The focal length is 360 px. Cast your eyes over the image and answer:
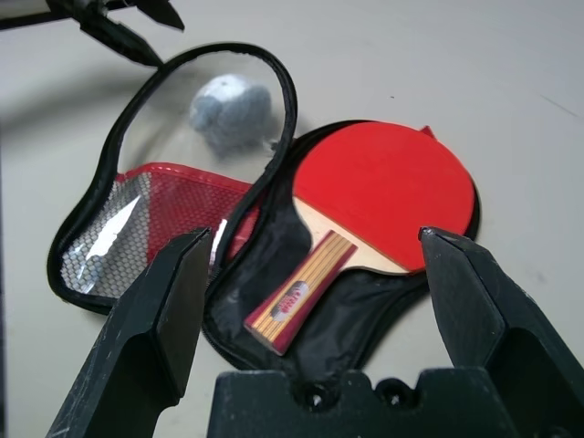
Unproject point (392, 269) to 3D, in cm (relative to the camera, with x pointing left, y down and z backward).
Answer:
(-8.1, 3.9, -27.4)

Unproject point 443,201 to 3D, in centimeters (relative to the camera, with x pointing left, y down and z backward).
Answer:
(-13.5, -1.5, -30.8)

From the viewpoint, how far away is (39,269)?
28.1 centimetres

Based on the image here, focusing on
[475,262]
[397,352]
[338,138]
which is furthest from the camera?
[338,138]

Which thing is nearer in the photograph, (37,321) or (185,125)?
(37,321)

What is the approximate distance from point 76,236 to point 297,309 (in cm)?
18.0

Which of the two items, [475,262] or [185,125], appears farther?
[185,125]

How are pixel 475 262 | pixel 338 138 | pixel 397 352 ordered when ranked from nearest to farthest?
pixel 475 262 < pixel 397 352 < pixel 338 138

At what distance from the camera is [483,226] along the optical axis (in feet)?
1.024

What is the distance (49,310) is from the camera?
0.259 meters

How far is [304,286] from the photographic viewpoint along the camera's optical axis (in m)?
0.261

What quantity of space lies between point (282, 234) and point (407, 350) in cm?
12.6

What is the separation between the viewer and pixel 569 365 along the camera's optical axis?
0.214 feet

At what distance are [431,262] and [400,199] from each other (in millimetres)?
206

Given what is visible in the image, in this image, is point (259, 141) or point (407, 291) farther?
point (259, 141)

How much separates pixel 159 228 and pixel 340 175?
0.162 m

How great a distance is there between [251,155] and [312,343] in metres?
0.198

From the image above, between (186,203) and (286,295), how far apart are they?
0.117m

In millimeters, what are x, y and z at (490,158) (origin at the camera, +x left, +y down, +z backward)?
(-211, -63, -370)

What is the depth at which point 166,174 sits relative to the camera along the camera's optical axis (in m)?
0.309

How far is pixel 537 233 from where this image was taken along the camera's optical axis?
306 mm

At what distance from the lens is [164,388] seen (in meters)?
0.088

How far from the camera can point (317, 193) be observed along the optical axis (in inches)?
12.38
